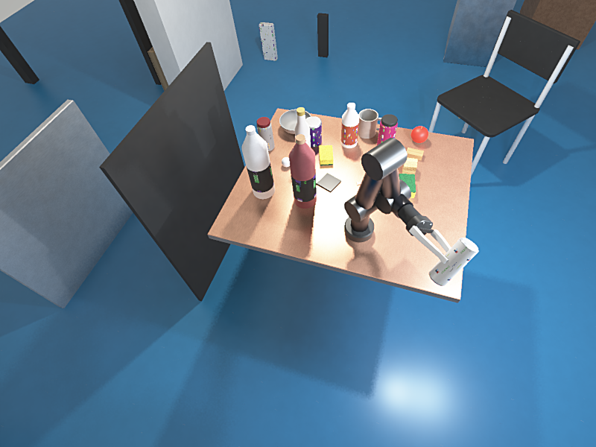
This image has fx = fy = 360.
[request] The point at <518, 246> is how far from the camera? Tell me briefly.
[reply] The scene depth at the point at <518, 246> is 2.09 m.
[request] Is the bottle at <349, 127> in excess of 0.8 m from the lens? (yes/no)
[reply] Yes
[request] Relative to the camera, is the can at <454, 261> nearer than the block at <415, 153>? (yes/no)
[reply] Yes
